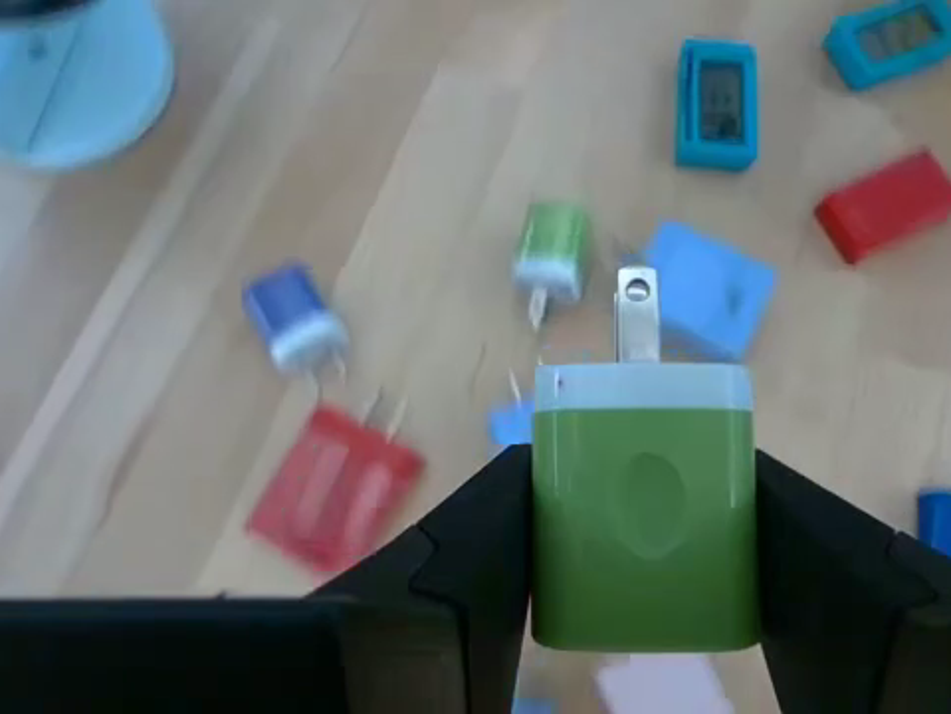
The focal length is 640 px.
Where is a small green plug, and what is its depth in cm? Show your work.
Location: (551, 246)
Opposite edges: (546, 313), (555, 200)
Apparent size = √((555 − 546)² + (313 − 200)²) = 113 px
Actual size ≈ 4.9 cm
Distance from the camera = focal length × actual size / apparent size = 640 × 4.9 / 113 = 27.8 cm
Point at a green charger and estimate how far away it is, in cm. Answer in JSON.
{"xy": [640, 520], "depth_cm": 8.3}
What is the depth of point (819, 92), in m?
0.33
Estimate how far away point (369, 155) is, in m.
0.31
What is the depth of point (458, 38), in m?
0.33
